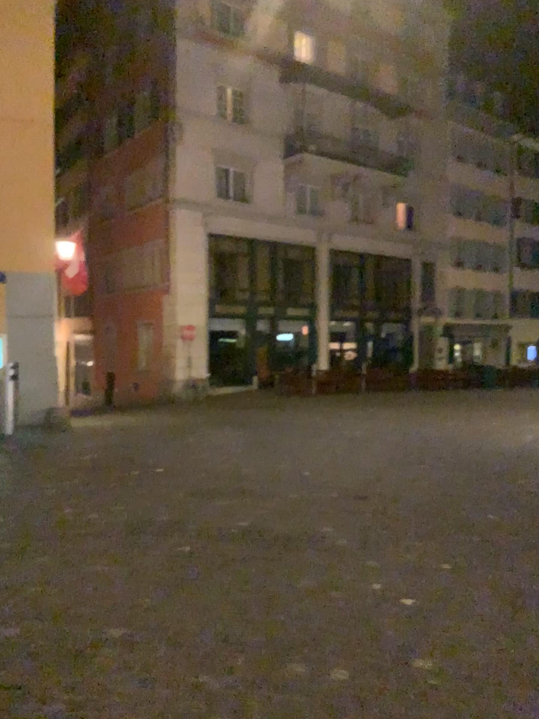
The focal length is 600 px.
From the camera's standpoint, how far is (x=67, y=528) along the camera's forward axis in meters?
4.91

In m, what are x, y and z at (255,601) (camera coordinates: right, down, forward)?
(-0.08, 1.49, 3.61)

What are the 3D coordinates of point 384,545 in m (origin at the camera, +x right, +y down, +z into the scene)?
(0.88, 1.46, 4.55)

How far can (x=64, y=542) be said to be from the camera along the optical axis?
15.1 ft

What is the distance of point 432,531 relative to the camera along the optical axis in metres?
4.82

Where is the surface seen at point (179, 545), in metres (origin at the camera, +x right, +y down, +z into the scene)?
(-0.67, 1.45, 4.54)

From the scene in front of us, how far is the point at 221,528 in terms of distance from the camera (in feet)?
16.0

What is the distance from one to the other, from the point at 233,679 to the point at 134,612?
0.90 meters

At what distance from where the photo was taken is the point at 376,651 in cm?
309

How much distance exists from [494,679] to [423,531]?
197cm

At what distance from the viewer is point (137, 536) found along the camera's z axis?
4723mm

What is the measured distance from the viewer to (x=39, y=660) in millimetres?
2980

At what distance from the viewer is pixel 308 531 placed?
4.83 metres

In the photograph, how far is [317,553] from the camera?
14.4 ft

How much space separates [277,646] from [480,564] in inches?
70.2
